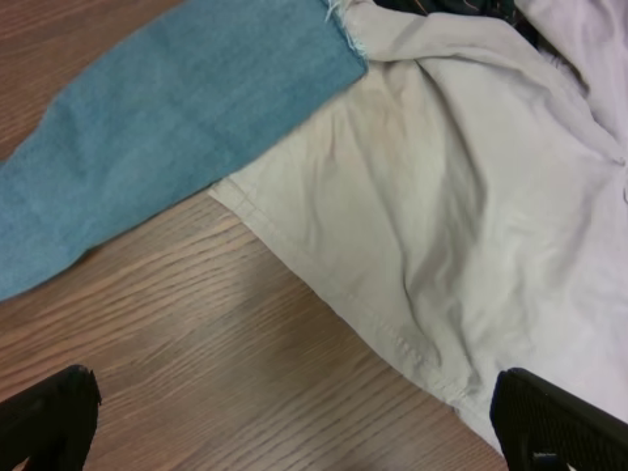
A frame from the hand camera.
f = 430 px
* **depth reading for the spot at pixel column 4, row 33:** 342 mm
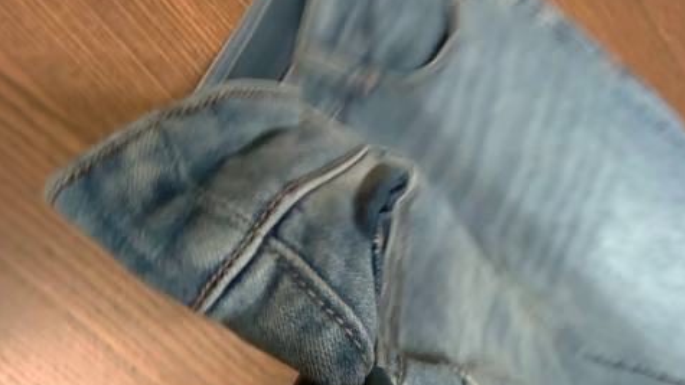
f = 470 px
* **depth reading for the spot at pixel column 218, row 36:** 289 mm
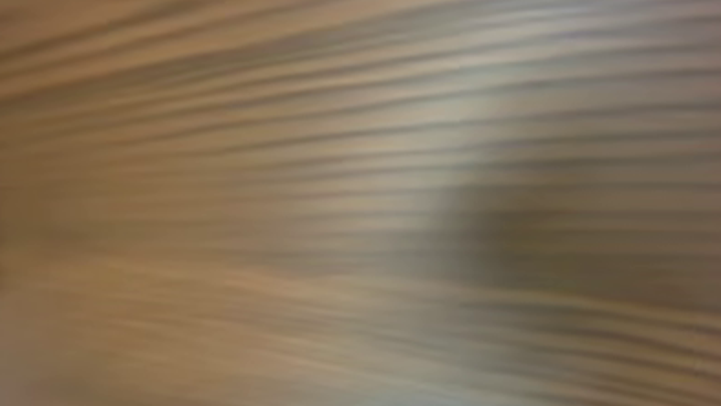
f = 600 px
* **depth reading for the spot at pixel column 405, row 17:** 237 mm
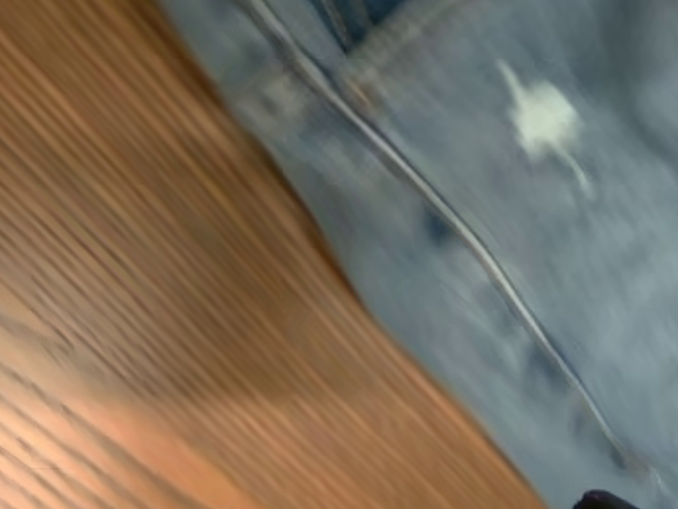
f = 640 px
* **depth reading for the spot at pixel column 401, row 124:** 172 mm
